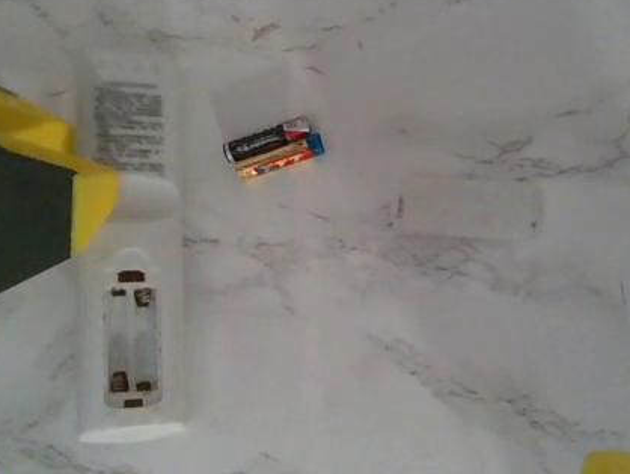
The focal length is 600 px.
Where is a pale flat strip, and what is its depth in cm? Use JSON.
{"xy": [463, 206], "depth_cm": 26.2}
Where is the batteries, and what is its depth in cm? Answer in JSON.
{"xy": [275, 150], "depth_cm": 27.5}
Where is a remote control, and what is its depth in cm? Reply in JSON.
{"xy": [134, 320], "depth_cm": 27.4}
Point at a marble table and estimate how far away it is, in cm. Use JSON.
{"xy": [478, 5], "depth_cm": 26.8}
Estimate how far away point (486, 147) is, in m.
0.262
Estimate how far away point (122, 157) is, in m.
0.282
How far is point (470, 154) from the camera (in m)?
0.263
